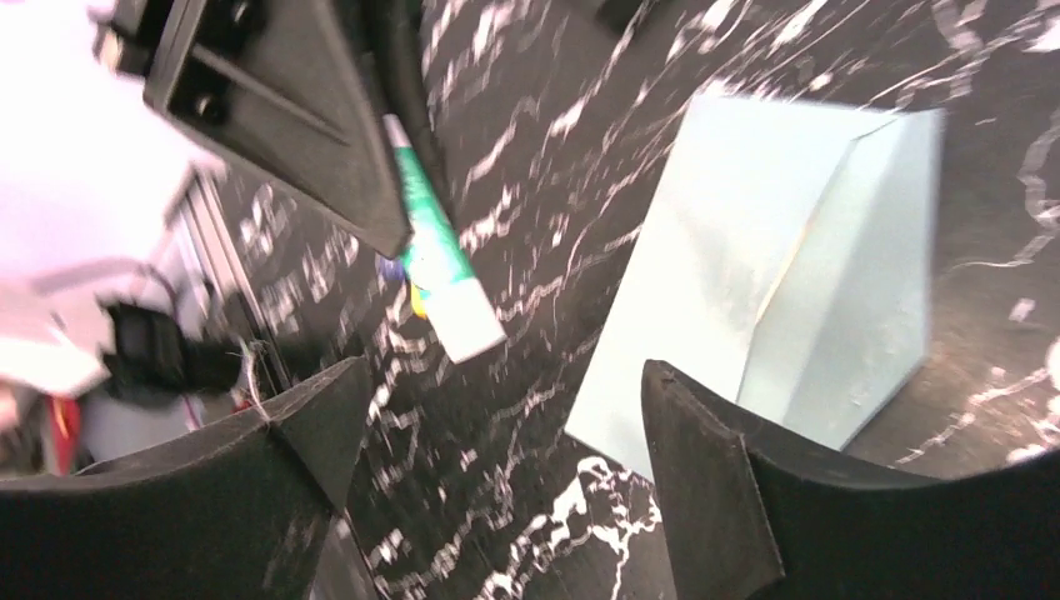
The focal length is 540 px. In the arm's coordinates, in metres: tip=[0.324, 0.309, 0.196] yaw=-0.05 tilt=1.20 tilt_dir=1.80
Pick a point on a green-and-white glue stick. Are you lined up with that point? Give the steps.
Green-and-white glue stick: pixel (458, 306)
Where the gripper would land if lowered straight down: (702, 400)
Error right in the picture ~ -0.020 m
Error up in the picture ~ 0.021 m
Picture right, in the arm's axes = (cos(yaw), sin(yaw)) = (cos(-0.05), sin(-0.05)) = (0.999, -0.050)
Picture up, in the arm's axes = (-sin(yaw), cos(yaw)) = (0.050, 0.999)
Move = error right * picture right + error up * picture up = -0.020 * (0.999, -0.050) + 0.021 * (0.050, 0.999) = (-0.019, 0.022) m
Target = tip + move = (0.324, 0.309) + (-0.019, 0.022) = (0.305, 0.331) m
Length of the move = sqrt((-0.019)**2 + 0.022**2) = 0.029 m
Lined up (within 0.02 m)? 0.029 >= 0.02, so no
